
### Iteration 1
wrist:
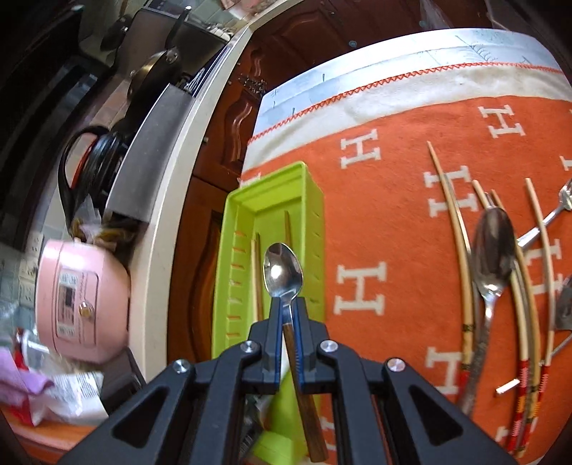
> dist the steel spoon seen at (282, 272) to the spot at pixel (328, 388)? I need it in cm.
8.5 centimetres

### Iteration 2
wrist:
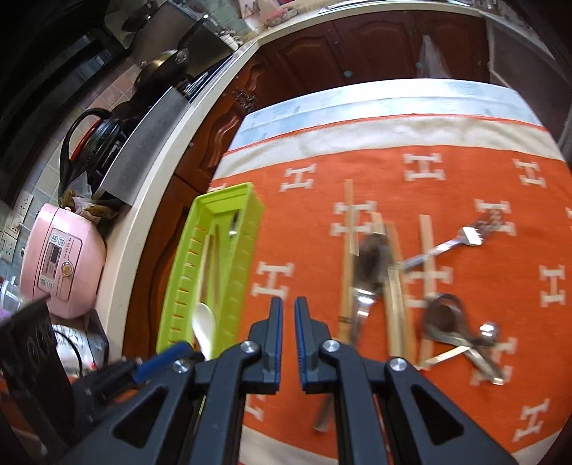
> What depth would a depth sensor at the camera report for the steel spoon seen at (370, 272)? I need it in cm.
19.1 centimetres

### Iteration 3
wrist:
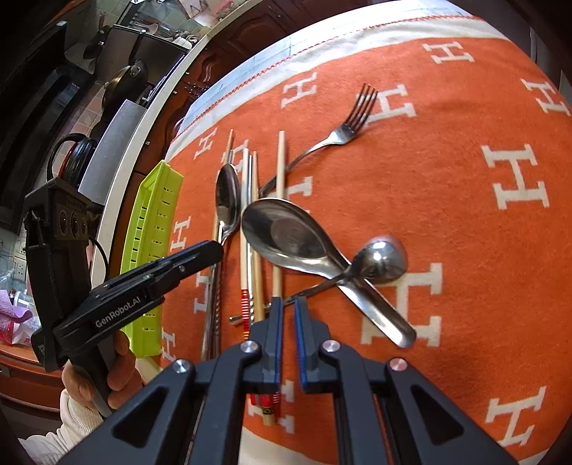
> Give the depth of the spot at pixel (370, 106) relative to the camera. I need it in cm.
14.1 centimetres
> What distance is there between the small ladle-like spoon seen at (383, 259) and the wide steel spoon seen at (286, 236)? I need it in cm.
5.9 centimetres
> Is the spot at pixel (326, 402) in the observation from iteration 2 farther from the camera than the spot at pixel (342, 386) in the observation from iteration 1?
yes
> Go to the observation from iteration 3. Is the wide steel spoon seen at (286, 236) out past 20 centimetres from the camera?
no
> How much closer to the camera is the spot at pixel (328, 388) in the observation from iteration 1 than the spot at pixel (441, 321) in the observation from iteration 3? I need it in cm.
2.1 centimetres
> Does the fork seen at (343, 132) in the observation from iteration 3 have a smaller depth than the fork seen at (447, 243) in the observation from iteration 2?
yes
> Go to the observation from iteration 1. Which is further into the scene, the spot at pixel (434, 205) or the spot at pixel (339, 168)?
the spot at pixel (339, 168)
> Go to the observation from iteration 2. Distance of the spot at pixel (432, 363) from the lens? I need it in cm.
14.2 centimetres
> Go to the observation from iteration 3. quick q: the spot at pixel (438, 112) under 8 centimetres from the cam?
no
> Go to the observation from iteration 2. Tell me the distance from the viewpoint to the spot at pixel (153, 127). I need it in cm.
39.1 centimetres
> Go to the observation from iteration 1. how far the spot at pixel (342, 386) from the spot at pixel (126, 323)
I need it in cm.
42.1 centimetres
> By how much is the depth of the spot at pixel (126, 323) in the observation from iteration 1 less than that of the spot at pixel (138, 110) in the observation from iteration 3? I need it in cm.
14.7 centimetres
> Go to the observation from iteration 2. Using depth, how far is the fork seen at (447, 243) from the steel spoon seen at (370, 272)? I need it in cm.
8.9 centimetres
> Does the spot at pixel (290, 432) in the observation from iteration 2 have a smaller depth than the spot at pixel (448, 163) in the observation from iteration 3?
no
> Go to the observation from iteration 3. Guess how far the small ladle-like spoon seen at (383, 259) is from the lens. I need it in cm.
11.1 centimetres
